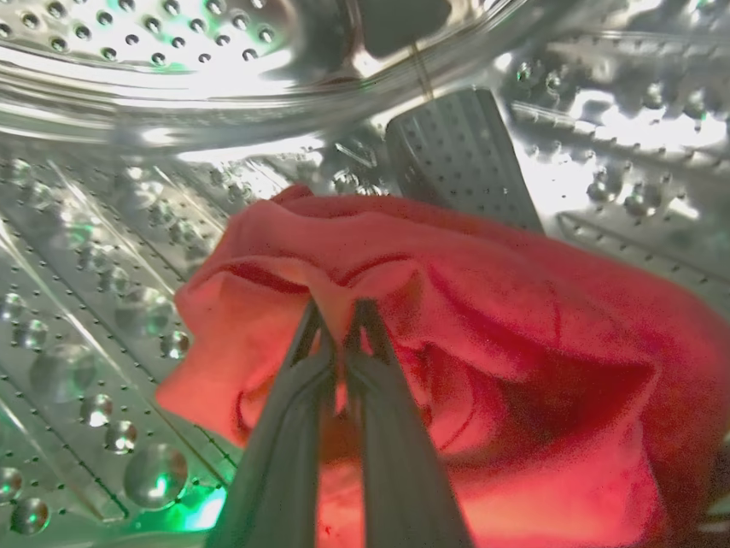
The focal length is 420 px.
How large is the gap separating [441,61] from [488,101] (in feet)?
0.16

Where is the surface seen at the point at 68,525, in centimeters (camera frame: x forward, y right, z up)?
(16.4, -12.1, -10.3)

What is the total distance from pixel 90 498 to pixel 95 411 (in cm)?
3.6

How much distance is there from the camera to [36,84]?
0.22 m

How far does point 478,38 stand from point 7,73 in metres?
0.27

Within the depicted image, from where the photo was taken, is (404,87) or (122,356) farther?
(404,87)

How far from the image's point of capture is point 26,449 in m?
0.17

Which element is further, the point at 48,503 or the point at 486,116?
the point at 486,116

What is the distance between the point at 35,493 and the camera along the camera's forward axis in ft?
0.54

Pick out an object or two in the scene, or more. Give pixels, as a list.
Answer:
- crumpled red garment (489, 356)

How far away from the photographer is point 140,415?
0.621 ft

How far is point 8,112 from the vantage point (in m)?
0.22

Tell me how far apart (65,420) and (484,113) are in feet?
0.87

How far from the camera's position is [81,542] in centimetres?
16.3

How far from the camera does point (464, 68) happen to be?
26.8 cm

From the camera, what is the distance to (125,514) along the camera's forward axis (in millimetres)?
172

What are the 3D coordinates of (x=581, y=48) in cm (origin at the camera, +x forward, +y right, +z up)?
(22.9, 11.7, 12.2)
